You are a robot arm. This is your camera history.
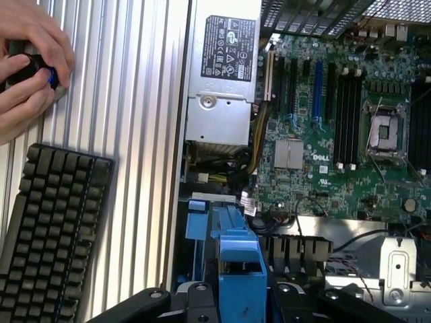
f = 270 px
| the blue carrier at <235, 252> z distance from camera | 11.1 centimeters. |
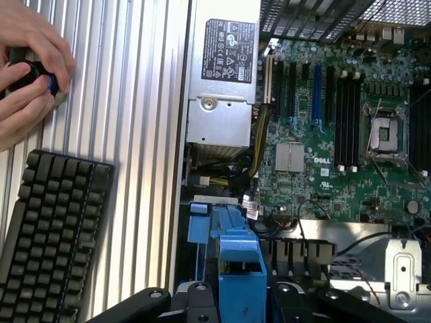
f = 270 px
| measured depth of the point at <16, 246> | 36.4 centimeters. |
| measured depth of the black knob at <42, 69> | 38.1 centimeters. |
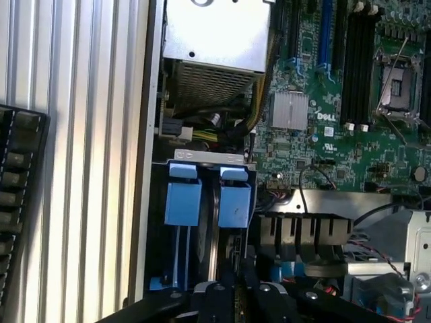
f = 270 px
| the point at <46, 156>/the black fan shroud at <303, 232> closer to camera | The black fan shroud at <303, 232>. |
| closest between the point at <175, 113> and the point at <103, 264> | The point at <175, 113>. |
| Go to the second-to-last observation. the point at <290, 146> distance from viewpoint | 40.1 centimeters. |
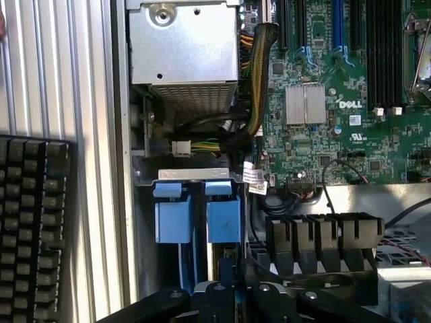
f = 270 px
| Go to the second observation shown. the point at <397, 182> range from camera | 40.8 centimeters. |
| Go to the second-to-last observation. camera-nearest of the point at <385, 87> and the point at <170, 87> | The point at <170, 87>. |
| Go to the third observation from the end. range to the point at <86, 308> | 39.3 centimeters. |
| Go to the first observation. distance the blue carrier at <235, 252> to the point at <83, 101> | 39.8 centimeters. |
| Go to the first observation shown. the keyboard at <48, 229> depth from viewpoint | 37.3 centimeters. |
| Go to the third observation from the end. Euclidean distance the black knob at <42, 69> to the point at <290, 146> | 38.3 centimeters. |
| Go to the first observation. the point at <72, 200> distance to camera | 37.4 centimeters. |
